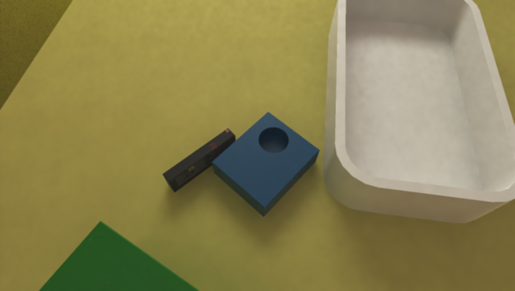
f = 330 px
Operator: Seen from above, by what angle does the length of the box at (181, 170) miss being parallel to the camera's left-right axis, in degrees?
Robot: 41
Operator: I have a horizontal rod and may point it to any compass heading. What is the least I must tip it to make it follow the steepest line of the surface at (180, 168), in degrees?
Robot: 1
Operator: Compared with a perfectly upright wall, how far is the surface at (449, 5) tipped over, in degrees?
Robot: 0
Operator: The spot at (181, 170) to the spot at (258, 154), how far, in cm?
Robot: 7
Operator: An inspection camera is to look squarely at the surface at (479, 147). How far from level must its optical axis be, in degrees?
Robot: 0
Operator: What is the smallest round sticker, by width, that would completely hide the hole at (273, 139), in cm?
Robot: 3
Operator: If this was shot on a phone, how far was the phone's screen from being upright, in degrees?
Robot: 60
